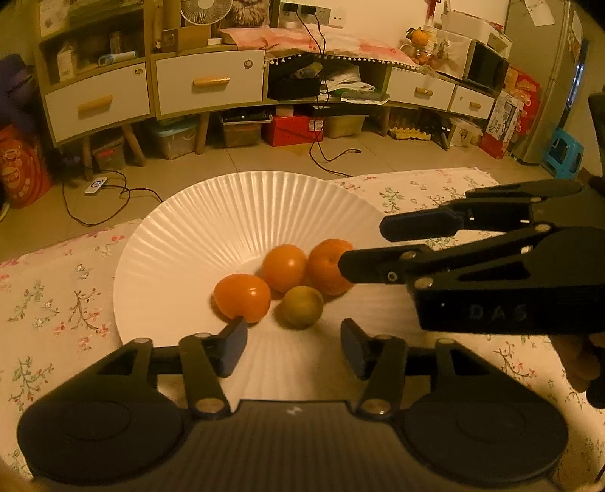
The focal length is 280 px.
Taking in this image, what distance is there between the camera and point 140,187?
819mm

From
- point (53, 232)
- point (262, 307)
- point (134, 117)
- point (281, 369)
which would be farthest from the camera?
point (134, 117)

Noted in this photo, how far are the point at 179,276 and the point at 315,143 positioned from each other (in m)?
1.053

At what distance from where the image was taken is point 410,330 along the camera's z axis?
0.521ft

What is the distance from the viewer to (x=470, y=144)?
4.853ft

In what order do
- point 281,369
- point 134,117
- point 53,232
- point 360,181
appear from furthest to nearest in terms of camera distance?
point 134,117, point 53,232, point 360,181, point 281,369

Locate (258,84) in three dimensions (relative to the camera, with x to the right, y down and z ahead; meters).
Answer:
(-0.122, -0.605, 0.838)

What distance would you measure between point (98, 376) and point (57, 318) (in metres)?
0.173

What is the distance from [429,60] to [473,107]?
0.383m

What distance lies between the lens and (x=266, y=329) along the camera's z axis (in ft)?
0.614

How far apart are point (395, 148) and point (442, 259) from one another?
128.1 centimetres

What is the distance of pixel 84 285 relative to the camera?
19.1 cm

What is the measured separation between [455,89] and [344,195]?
4.761ft

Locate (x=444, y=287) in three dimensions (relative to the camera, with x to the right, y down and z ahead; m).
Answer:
(0.050, 0.009, 0.083)

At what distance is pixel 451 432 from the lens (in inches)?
1.68

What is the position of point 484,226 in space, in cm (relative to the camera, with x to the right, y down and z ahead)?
(11.2, -1.9, 13.6)

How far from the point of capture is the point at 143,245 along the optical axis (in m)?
0.181

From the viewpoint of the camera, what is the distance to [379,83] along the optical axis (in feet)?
3.278

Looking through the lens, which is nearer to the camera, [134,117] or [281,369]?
[281,369]

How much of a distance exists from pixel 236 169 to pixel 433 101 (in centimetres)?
104.7

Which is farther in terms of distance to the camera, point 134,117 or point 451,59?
point 451,59

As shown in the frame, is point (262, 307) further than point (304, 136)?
No

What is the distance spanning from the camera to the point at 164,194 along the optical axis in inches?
31.60
